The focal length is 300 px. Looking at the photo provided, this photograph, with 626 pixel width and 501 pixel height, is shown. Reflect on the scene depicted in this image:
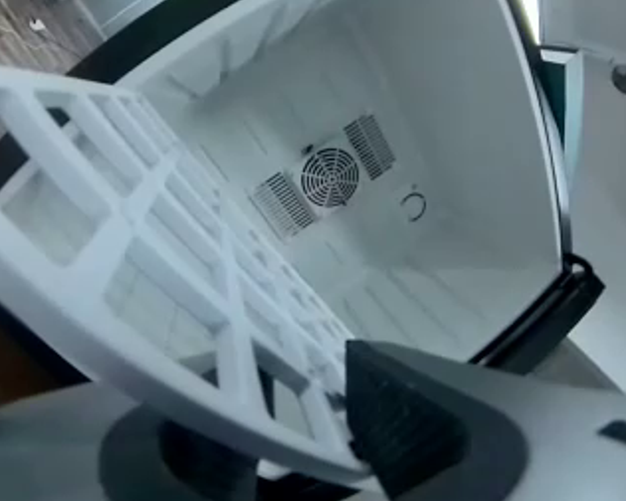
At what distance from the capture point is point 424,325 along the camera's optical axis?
0.355 m

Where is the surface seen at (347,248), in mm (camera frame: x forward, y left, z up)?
(443, -51, 2)

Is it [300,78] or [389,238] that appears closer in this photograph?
[300,78]

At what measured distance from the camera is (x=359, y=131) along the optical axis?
0.368 meters

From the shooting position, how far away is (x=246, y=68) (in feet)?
0.963

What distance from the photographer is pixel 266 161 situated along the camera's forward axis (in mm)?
355

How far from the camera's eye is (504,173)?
27.7cm

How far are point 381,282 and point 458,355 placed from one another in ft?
0.535

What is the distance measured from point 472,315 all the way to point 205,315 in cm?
33.1

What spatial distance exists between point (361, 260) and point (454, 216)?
16.0cm

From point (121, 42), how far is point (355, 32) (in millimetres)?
296

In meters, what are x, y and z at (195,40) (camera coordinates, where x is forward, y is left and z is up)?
(0.120, 0.060, 0.103)

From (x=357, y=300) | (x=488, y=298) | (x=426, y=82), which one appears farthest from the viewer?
(x=357, y=300)

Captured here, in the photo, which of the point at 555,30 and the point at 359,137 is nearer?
the point at 359,137

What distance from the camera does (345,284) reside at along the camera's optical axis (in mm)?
466

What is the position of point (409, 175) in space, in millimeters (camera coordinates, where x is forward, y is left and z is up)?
(416, -142, 108)

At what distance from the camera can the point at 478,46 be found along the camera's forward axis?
0.626 feet

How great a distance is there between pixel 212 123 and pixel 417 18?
0.815ft

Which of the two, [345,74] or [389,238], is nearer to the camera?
[345,74]

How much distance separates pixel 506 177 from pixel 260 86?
29.6 cm

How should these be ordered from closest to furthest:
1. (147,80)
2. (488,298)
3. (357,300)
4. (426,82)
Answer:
(147,80) < (426,82) < (488,298) < (357,300)

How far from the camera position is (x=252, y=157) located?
0.348m

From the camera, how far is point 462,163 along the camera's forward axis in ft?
1.102
